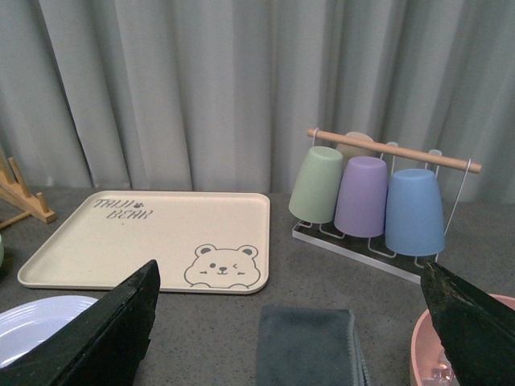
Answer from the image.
Sorting the image centre and the pink bowl near (424, 333) by x ascending, which comes first, the object or the centre? Answer in JSON.
Answer: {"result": "the centre"}
If the image were mistakenly rotated a full 360 degrees, which side of centre would the pink bowl near (424, 333) land on, left or right? Answer in JSON.
Answer: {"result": "right"}
